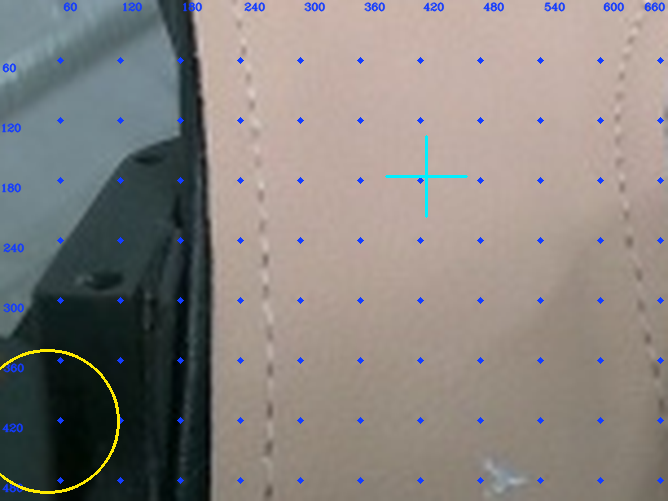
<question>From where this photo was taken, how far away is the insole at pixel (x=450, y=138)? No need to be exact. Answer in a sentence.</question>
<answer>In this image, the depth of the insole at pixel (x=450, y=138) is roughly 9 cm.</answer>
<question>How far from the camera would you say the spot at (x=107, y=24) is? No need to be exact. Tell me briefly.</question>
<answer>The spot at (x=107, y=24) is at a depth of 39 cm.</answer>
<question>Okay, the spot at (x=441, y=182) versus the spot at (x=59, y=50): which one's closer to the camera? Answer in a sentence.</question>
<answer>Of the spot at (x=441, y=182) and the spot at (x=59, y=50), nearest the camera position is the spot at (x=441, y=182).</answer>
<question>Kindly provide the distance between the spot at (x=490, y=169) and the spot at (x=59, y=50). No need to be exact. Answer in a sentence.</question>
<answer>From the spot at (x=490, y=169) to the spot at (x=59, y=50) it is 32 cm.</answer>
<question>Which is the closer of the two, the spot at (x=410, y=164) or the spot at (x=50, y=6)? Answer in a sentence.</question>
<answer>Out of the spot at (x=410, y=164) and the spot at (x=50, y=6), closest to the camera is the spot at (x=410, y=164).</answer>
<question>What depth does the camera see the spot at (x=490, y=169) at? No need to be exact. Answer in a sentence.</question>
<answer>As far as I can tell, the spot at (x=490, y=169) is 9 cm from the camera.</answer>
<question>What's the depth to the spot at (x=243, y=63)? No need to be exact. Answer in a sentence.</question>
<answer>The distance between the lens and the spot at (x=243, y=63) is 9 cm.</answer>
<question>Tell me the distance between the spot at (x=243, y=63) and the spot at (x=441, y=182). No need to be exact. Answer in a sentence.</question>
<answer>distance from the spot at (x=243, y=63) to the spot at (x=441, y=182) is roughly 2 cm</answer>
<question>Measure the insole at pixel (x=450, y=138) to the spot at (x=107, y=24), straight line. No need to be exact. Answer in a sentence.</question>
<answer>A straight line from the insole at pixel (x=450, y=138) to the spot at (x=107, y=24) would be 33 cm long.</answer>
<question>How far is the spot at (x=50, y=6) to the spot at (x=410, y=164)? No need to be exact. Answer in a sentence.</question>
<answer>Measured in 3D, the distance from the spot at (x=50, y=6) to the spot at (x=410, y=164) is 33 cm.</answer>
